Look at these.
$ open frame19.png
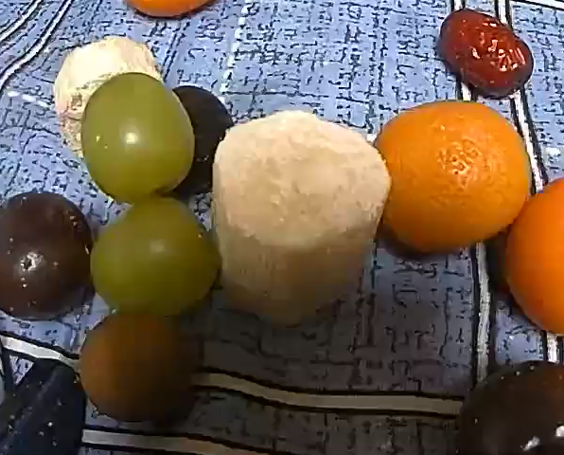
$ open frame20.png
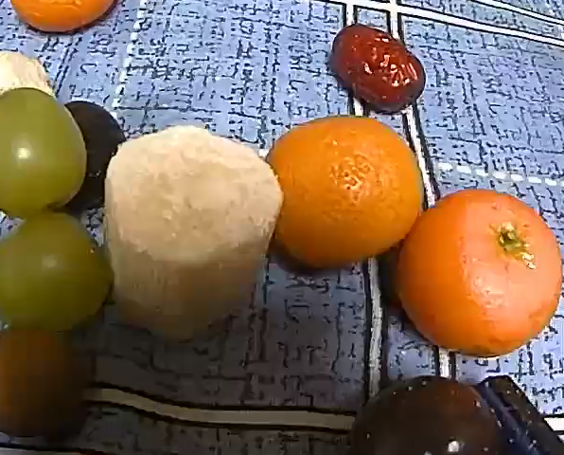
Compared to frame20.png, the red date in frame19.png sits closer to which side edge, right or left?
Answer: right
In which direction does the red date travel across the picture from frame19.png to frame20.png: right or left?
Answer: left
